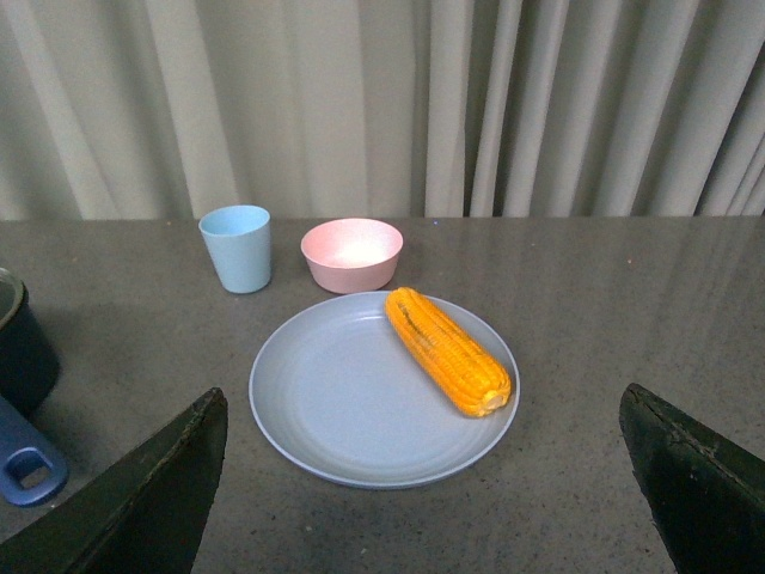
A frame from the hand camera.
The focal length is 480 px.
Laterally, the corn at (448, 349) lies away from the gripper tips by 4.7 centimeters to the right.
The plate at (324, 408) is positioned to the gripper's left.
The forward offset of the plate at (324, 408) from the gripper's fingertips along the gripper's pointing direction is 22.2 centimeters.
The corn at (448, 349) lies ahead of the gripper tips, along the gripper axis, by 24.6 centimeters.
